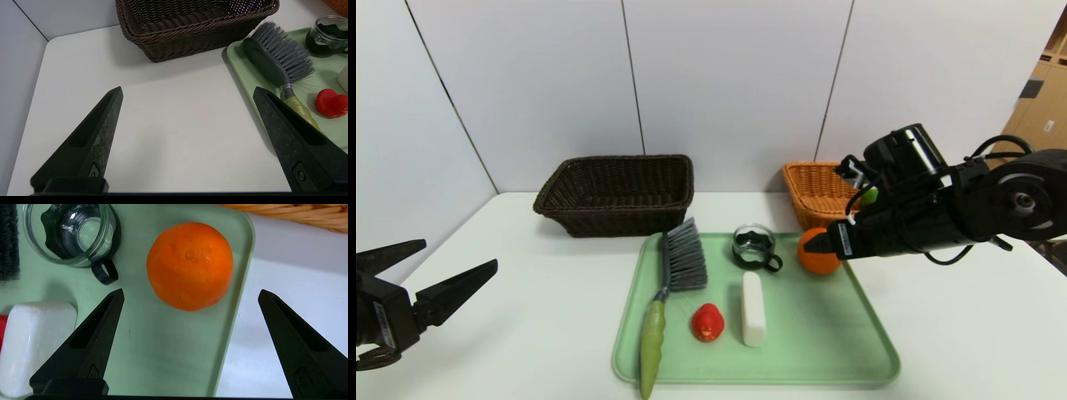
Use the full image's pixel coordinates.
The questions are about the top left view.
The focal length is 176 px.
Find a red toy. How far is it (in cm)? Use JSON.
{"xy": [330, 102], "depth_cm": 28.9}
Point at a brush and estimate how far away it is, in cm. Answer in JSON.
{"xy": [274, 60], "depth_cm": 31.5}
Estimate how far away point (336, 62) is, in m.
0.356
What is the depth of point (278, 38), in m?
0.339
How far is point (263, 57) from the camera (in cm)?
32.9
